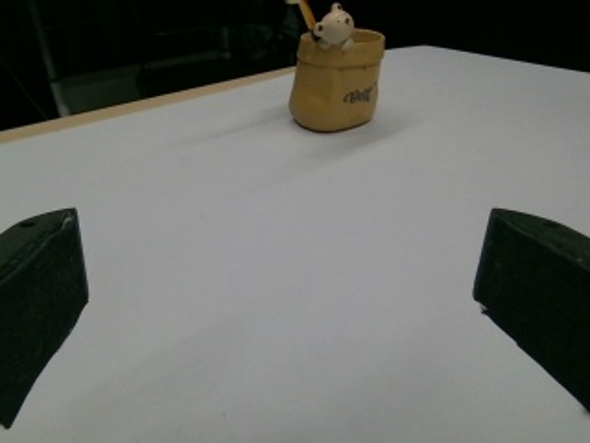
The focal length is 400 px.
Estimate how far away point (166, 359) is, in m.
0.174
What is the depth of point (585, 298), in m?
0.067
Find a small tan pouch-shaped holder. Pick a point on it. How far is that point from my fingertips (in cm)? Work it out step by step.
Where the fingertips would meet: pixel (288, 228), depth ~ 11.2 cm
Small tan pouch-shaped holder: pixel (332, 104), depth ~ 35.8 cm
Ahead = object depth - fingertip depth = 35.8 - 11.2 = 24.6 cm
Right of the fingertips ~ 6.2 cm
Down from the fingertips ~ -10.7 cm
Total distance = sqrt(ahead**2 + right**2 + down**2) = sqrt(24.6**2 + 6.2**2 + (-10.7)**2) = 27.5 cm
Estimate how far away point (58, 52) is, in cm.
146.8
